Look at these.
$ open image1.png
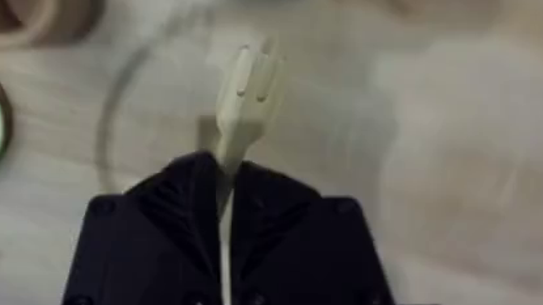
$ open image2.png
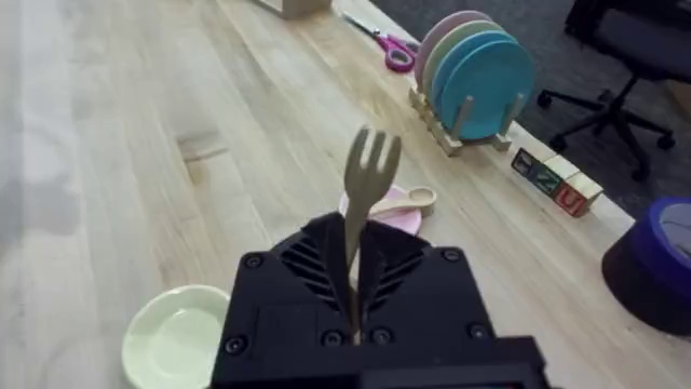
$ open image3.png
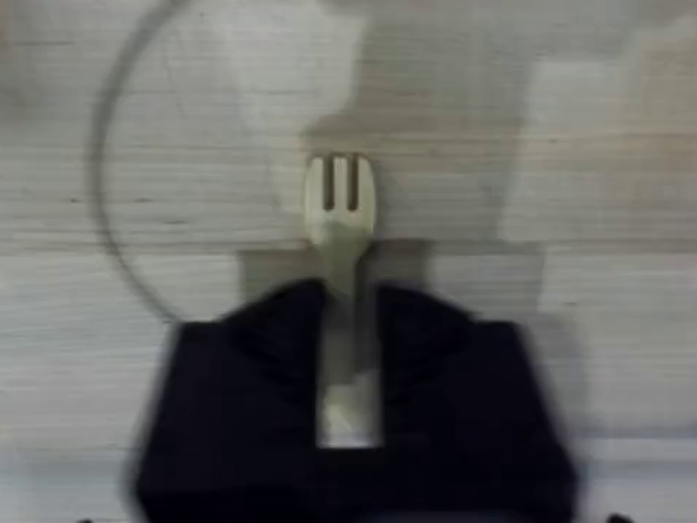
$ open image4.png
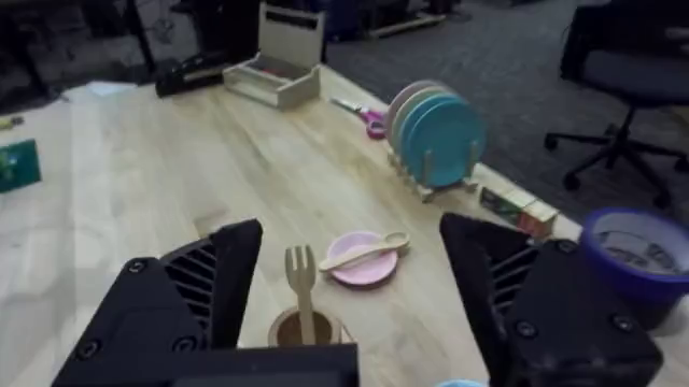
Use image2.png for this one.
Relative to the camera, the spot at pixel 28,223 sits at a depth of 332 mm.
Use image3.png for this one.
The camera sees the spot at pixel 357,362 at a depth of 221 mm.
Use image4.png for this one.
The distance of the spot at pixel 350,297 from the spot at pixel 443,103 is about 260 mm.
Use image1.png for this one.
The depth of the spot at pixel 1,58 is 272 mm.
